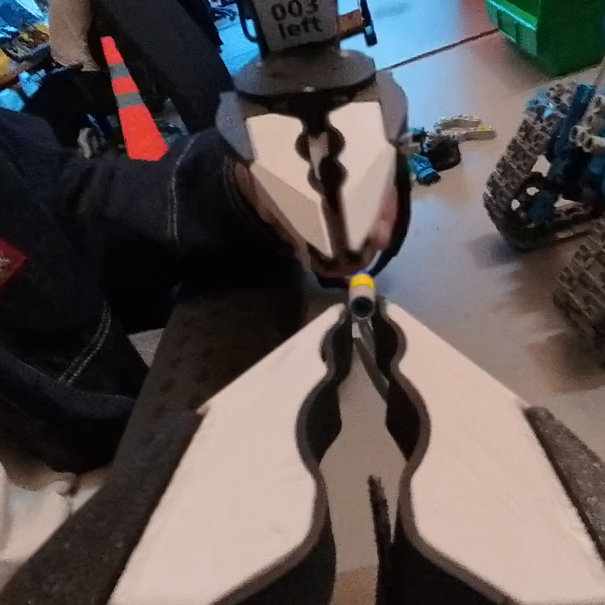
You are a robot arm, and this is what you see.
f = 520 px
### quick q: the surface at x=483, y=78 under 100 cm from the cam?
yep

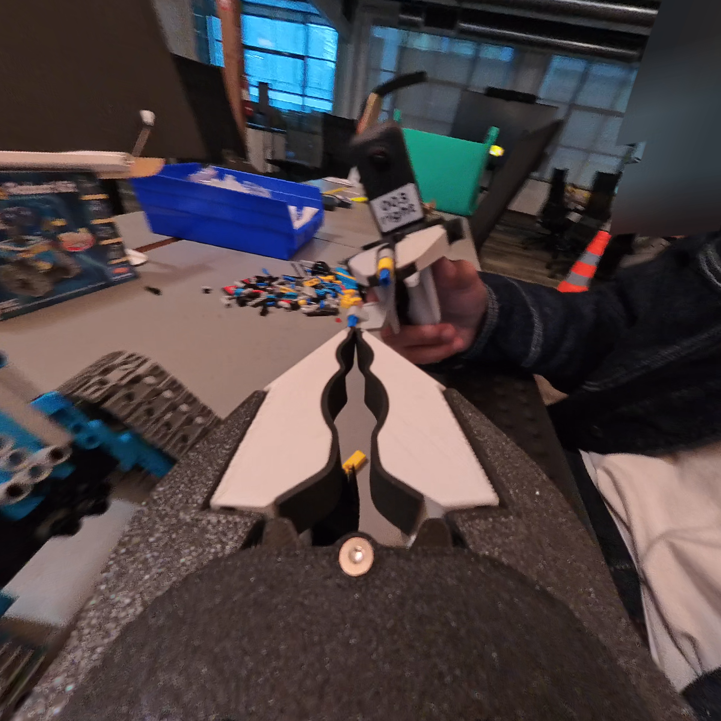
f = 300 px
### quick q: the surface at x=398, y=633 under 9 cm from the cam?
yep

